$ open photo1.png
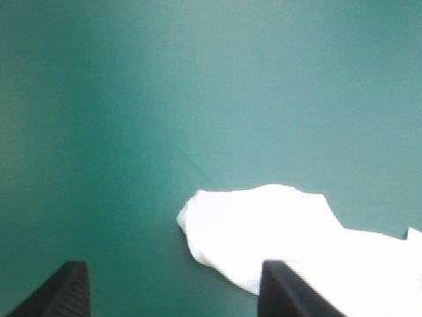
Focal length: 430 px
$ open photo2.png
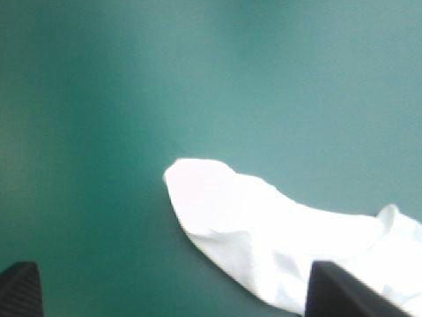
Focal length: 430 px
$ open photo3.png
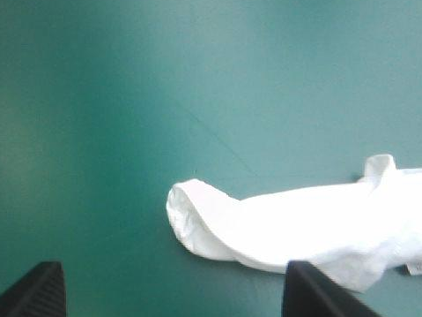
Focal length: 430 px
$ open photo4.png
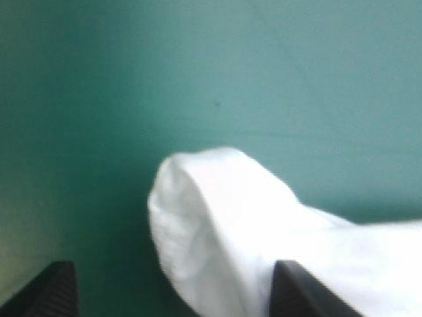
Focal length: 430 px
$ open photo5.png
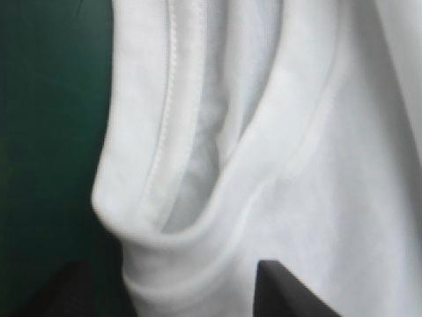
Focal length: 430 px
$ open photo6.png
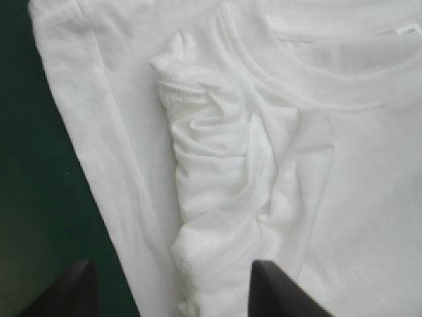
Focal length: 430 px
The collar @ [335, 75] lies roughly 7.8 inches from the fingertips.
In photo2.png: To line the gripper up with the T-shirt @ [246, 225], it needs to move 2.3 inches right.
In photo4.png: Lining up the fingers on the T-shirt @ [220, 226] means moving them 0.5 inches right and 0.5 inches up.
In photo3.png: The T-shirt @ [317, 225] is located 9.0 inches from the end effector's fingertips.
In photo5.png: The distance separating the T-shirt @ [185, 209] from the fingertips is 1.1 inches.
